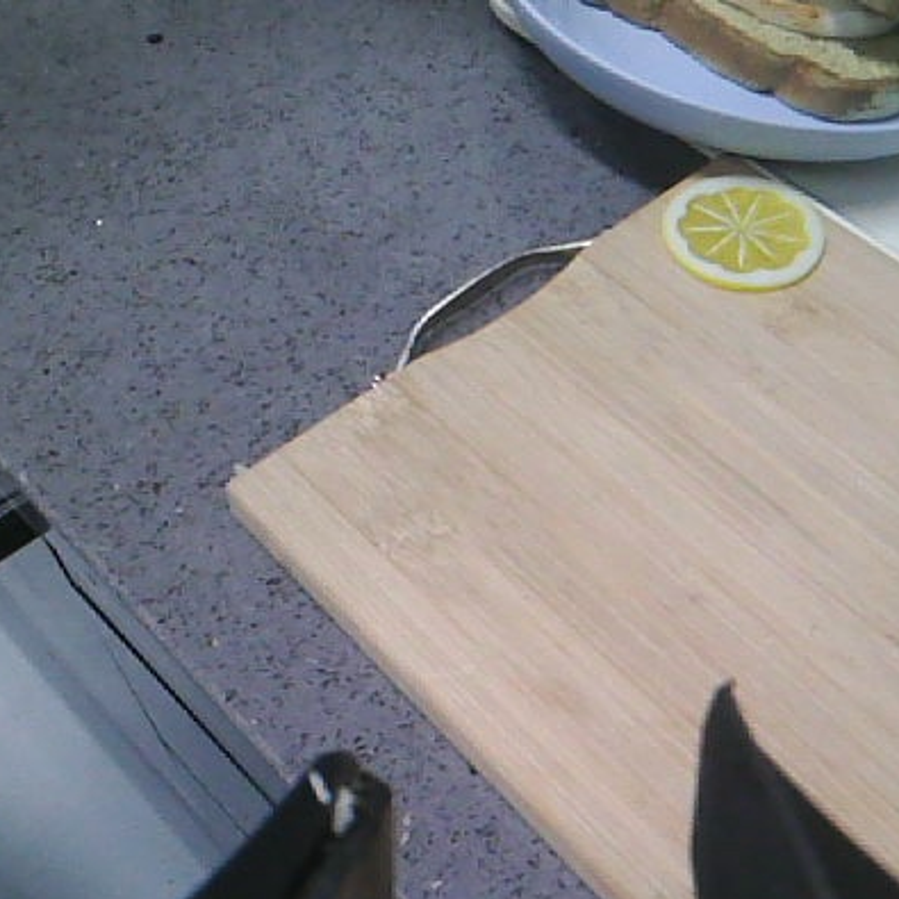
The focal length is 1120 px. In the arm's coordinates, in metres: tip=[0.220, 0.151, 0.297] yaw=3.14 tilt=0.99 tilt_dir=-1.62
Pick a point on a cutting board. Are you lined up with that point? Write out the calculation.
Cutting board: pixel (827, 495)
Spot straight below the gripper: below the picture
Offset right in the picture ≈ 0.105 m
Offset up in the picture ≈ 0.170 m
Picture right, in the arm's axes = (cos(yaw), sin(yaw)) = (cos(3.14), sin(3.14)) = (-1.000, 0.002)
Picture up, in the arm's axes = (-sin(yaw), cos(yaw)) = (-0.002, -1.000)
Move = offset right · picture right + offset up · picture up = 0.105 · (-1.000, 0.002) + 0.170 · (-0.002, -1.000) = (-0.105, -0.170) m
Goal = tip + move = (0.220, 0.151) + (-0.105, -0.170) = (0.115, -0.019) m
Length of the move = √((-0.105)² + (-0.170)²) = 0.200 m
Lined up (within 0.02 m)? 0.200 ≥ 0.02, so no
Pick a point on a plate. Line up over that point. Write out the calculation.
Plate: pixel (681, 101)
Spot straight below the gripper: below the picture
Offset right in the picture ≈ 0.066 m
Offset up in the picture ≈ 0.313 m
Picture right, in the arm's axes = (cos(yaw), sin(yaw)) = (cos(3.14), sin(3.14)) = (-1.000, 0.002)
Picture up, in the arm's axes = (-sin(yaw), cos(yaw)) = (-0.002, -1.000)
Move = offset right · picture right + offset up · picture up = 0.066 · (-1.000, 0.002) + 0.313 · (-0.002, -1.000) = (-0.067, -0.313) m
Goal = tip + move = (0.220, 0.151) + (-0.067, -0.313) = (0.153, -0.162) m
Length of the move = √((-0.067)² + (-0.313)²) = 0.320 m
Lined up before the move (within 0.02 m)? 0.320 ≥ 0.02, so no
